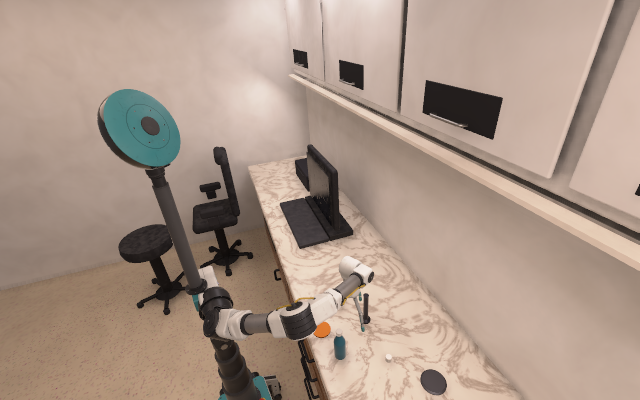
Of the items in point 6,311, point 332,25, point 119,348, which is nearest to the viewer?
point 332,25

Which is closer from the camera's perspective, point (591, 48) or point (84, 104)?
point (591, 48)

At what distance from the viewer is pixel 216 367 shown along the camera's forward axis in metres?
2.420

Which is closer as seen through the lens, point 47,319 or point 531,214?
point 531,214

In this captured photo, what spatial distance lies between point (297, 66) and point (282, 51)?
1.309 ft

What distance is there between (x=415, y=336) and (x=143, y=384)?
211.8cm

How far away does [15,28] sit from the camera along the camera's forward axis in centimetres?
242.0

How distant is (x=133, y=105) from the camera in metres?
0.909

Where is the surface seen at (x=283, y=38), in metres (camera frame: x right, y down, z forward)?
(-0.366, -1.619, 3.078)

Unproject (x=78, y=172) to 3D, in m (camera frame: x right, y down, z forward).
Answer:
(-2.388, -0.272, 3.035)

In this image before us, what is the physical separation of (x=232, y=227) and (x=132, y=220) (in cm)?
109.6

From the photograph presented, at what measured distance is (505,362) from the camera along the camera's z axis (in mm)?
1323

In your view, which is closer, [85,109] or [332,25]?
[332,25]

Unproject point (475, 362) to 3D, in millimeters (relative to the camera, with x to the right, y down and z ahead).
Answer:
(715, 747, 1411)

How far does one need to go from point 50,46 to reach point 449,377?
3.668 m

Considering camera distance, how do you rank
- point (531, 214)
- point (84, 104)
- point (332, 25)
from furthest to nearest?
point (84, 104) > point (332, 25) > point (531, 214)

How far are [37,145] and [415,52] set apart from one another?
3380mm

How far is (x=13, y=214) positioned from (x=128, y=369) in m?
1.999

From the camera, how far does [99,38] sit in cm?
261.4

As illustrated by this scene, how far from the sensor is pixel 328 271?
1976 millimetres

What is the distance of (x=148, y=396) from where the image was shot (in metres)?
2.261

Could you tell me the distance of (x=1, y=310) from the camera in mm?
3072

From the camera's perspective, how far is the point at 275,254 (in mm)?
3073
